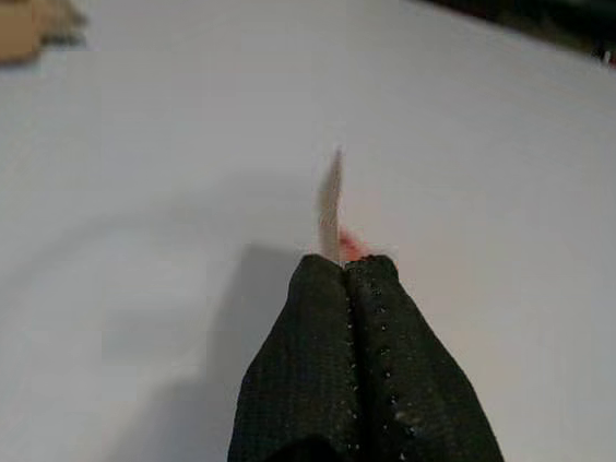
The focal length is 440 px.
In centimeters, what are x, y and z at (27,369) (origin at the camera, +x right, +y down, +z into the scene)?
(-8.4, 4.2, 13.2)

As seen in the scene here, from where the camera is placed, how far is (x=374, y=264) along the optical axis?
8.9 centimetres

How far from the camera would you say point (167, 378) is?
13.8cm

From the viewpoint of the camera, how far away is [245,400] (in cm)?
6.2

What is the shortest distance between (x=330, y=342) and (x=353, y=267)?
29 mm

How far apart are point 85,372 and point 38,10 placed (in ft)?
0.856

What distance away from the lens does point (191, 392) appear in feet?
0.448

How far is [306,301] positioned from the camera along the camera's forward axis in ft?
0.241

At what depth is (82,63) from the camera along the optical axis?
0.881 feet

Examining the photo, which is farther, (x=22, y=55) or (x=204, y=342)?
(x=22, y=55)

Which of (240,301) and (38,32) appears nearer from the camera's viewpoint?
(240,301)

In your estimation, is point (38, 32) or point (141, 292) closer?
point (141, 292)

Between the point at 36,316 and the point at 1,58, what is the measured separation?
18.1 cm

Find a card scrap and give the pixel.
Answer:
[330,204]

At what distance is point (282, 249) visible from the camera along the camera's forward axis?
0.187 metres

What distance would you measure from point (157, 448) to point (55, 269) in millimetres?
77

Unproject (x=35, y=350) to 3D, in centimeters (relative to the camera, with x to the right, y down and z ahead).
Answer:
(-8.5, 3.7, 13.7)

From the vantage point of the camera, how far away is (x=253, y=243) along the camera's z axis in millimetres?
187
